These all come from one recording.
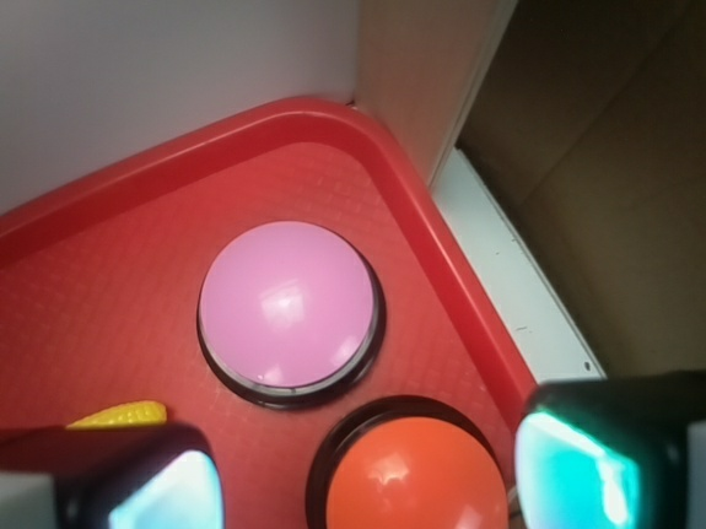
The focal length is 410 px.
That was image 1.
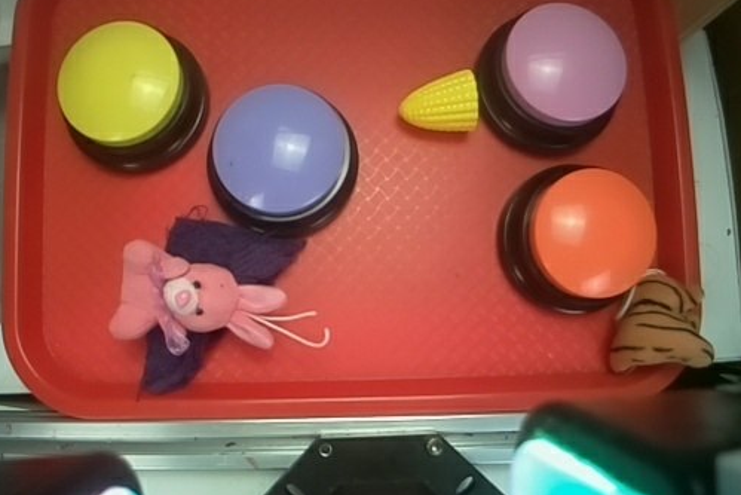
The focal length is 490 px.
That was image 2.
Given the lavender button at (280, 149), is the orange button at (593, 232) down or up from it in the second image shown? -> down
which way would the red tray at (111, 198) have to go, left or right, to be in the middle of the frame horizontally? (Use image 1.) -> right
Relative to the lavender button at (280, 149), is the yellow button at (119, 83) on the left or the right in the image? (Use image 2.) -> left
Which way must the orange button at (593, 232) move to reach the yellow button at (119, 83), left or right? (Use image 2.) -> left
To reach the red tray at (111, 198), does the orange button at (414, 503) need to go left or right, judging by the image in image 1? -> left
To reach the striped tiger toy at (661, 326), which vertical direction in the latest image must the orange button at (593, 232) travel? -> down
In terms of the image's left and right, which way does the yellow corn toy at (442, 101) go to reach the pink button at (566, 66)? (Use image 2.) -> right
